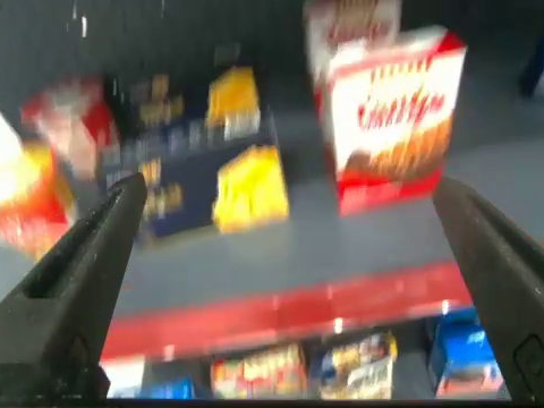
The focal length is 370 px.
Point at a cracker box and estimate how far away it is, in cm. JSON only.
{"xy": [394, 81], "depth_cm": 27.5}
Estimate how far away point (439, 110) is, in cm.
29.7
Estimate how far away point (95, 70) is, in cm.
47.2
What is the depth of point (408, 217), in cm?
34.9
